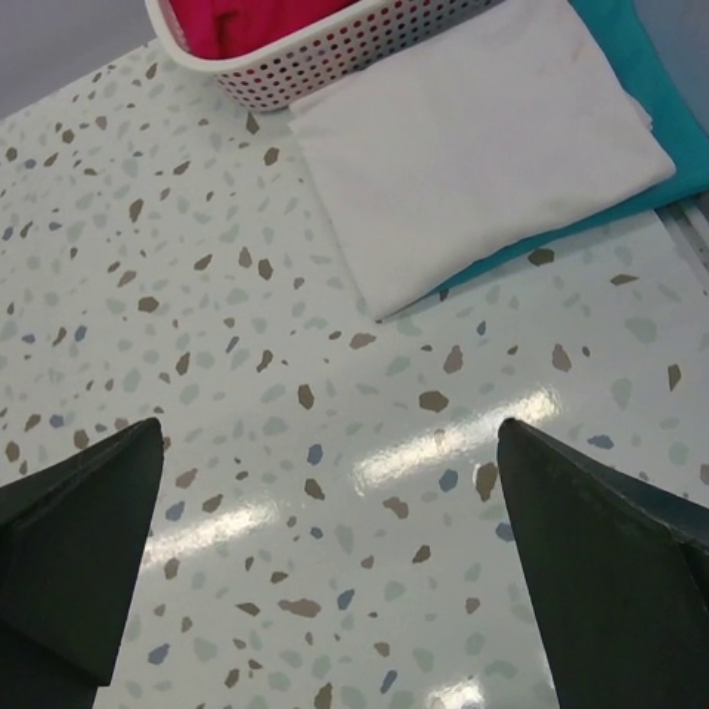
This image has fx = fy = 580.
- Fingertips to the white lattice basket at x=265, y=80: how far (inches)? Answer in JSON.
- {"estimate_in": 17}
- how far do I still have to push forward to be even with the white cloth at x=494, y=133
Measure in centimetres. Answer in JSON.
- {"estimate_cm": 32}
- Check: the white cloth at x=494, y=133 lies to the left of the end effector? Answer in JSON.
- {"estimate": false}
